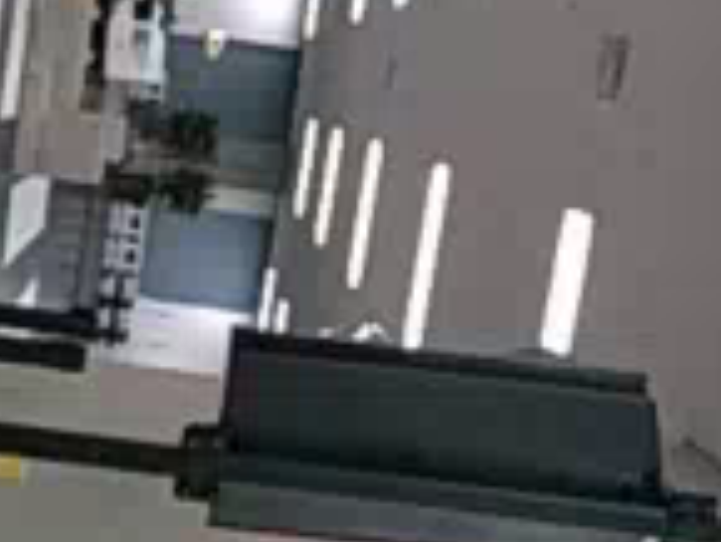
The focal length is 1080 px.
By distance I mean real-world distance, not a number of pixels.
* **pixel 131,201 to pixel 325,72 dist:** 214 cm
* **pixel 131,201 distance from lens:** 955 cm
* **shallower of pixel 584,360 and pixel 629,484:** pixel 629,484
